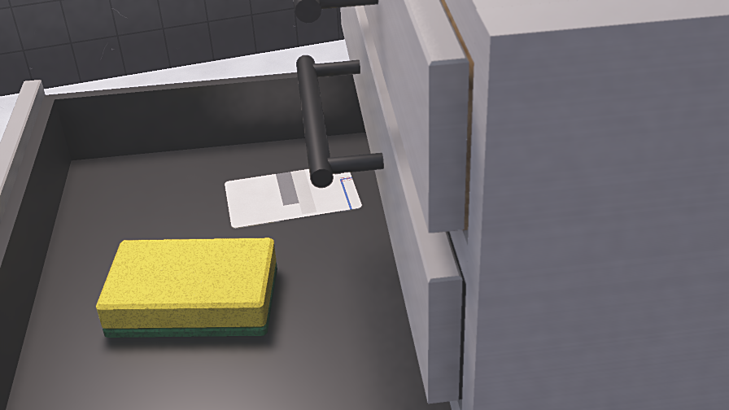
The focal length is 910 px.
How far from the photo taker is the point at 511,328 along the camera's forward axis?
0.30 metres

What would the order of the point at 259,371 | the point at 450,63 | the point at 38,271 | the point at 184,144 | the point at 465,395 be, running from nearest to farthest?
the point at 450,63 < the point at 465,395 < the point at 259,371 < the point at 38,271 < the point at 184,144

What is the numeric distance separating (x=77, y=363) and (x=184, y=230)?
0.400 feet

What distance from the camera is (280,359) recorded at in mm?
489

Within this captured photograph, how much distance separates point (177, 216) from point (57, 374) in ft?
0.47

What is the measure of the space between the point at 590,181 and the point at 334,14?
0.67 metres

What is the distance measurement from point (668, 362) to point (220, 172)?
39.1cm

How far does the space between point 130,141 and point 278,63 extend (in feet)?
0.66

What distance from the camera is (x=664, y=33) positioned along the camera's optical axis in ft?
0.78

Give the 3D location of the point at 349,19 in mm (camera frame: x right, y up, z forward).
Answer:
(-9, 113, 553)

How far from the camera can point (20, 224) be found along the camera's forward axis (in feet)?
1.72

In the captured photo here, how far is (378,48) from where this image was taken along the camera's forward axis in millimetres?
400

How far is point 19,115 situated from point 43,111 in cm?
2.7

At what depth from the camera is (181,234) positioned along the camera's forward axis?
0.58 meters

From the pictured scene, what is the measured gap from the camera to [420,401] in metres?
0.46

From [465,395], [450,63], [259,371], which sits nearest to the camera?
[450,63]

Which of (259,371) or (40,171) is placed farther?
(40,171)

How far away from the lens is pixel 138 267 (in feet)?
1.70

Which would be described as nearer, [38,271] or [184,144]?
[38,271]

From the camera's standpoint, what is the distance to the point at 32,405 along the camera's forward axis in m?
0.47

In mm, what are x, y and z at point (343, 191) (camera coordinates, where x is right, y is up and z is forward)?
(-14, 9, 611)

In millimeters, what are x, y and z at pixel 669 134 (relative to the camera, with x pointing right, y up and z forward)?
(87, 20, 258)

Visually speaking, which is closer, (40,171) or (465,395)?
(465,395)
